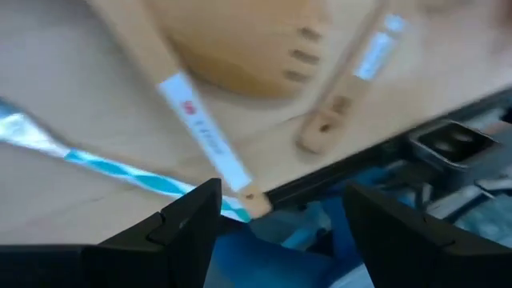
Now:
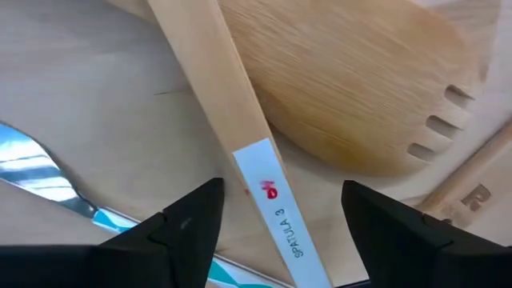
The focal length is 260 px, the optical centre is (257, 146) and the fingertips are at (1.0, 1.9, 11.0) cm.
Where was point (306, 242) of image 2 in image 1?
[223, 143]
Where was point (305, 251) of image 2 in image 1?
[223, 150]
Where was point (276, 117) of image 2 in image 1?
[190, 61]
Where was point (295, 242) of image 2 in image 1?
[215, 143]
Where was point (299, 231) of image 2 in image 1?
[217, 136]
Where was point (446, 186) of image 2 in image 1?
[320, 104]
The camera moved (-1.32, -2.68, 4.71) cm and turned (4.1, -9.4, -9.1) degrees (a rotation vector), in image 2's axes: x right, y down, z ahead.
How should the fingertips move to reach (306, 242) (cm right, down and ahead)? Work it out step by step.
Same point in image 1: (223, 143)
Lens distortion: small
With the camera's turn undone = (223, 143) rotated by (-4.1, 9.4, 9.1) degrees = (265, 160)
Parallax in y = 160 - 242 = -82 px
Pixels from centre = 160 - 146 = 14 px
Depth = (focal length * move down - pixels from centre * move ahead) / parallax = (260 * (-2.68) - 14 * 4.71) / (-82) = (-696.8 - 65.94) / (-82) = -762.74 / (-82) = 9.3 cm
Right of the camera = (x - centre x) * depth / focal length = (306 - 257) * 9.3 / 260 = 1.8 cm
Down from the camera = (y - centre y) * depth / focal length = (242 - 146) * 9.3 / 260 = 3.4 cm
From the fingertips = (right, down, depth) - fingertips = (1.8, 3.4, 9.3) - (1.0, 1.9, 11.0) = (0.8, 1.5, -1.7) cm
Would closing now pinch that exact spot? yes
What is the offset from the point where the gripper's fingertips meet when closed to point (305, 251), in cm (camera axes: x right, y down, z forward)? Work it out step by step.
Same point in image 1: (223, 150)
Lens distortion: small
With the camera's turn undone = (223, 150) rotated by (-4.1, 9.4, 9.1) degrees = (264, 166)
Parallax in y = 166 - 251 = -85 px
Pixels from centre = 166 - 146 = 20 px
Depth = (focal length * move down - pixels from centre * move ahead) / parallax = (260 * (-2.68) - 20 * 4.71) / (-85) = (-696.8 - 94.2) / (-85) = -791 / (-85) = 9.3 cm
Right of the camera = (x - centre x) * depth / focal length = (305 - 257) * 9.3 / 260 = 1.7 cm
Down from the camera = (y - centre y) * depth / focal length = (251 - 146) * 9.3 / 260 = 3.8 cm
From the fingertips = (right, down, depth) - fingertips = (1.7, 3.8, 9.3) - (1.0, 1.9, 11.0) = (0.7, 1.9, -1.7) cm
Would closing now pinch that exact spot? maybe
